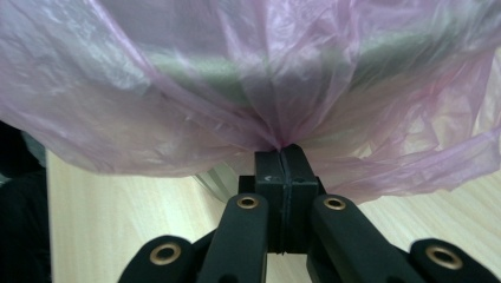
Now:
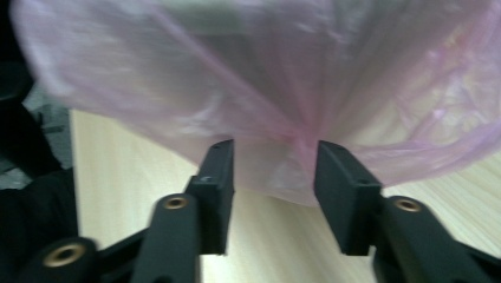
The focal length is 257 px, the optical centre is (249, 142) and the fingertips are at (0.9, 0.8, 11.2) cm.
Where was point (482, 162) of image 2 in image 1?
[466, 186]
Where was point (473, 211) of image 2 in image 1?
[453, 236]
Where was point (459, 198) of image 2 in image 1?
[440, 223]
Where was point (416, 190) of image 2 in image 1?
[397, 211]
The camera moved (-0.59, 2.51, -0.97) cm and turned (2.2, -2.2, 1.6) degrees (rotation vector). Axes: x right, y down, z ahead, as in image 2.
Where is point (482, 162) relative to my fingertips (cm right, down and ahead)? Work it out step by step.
Match in image 1: (466, 186)
Lens distortion: small
Without the rotation = (466, 186) rotated by (-2.2, 2.2, -1.6) degrees = (486, 191)
Shift in y = 191 - 162 = 29 px
Pixels from centre = 191 - 142 = 49 px
Depth = (focal length · move down - pixels from centre · move ahead) / shift = (257 · 2.51 - 49 · (-0.97)) / 29 = (645.07 - (-47.53)) / 29 = 692.6 / 29 = 23.9 cm
Right of the camera ≈ 21.9 cm
Down from the camera ≈ 1.8 cm
From the fingertips = (right, down, depth) - fingertips = (21.9, 1.8, 23.9) - (0.9, 0.8, 11.2) = (21.0, 1.0, 12.7) cm
Would closing now pinch that exact spot? no
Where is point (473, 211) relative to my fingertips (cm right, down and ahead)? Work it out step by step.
Match in image 1: (453, 236)
Lens distortion: small
Without the rotation = (453, 236) rotated by (-2.2, 2.2, -1.6) degrees = (476, 244)
Shift in y = 244 - 211 = 33 px
Pixels from centre = 244 - 142 = 102 px
Depth = (focal length · move down - pixels from centre · move ahead) / shift = (257 · 2.51 - 102 · (-0.97)) / 33 = (645.07 - (-98.94)) / 33 = 744.01 / 33 = 22.5 cm
Right of the camera ≈ 19.8 cm
Down from the camera ≈ 6.1 cm
From the fingertips = (right, down, depth) - fingertips = (19.8, 6.1, 22.5) - (0.9, 0.8, 11.2) = (18.9, 5.3, 11.3) cm
Would closing now pinch that exact spot? no
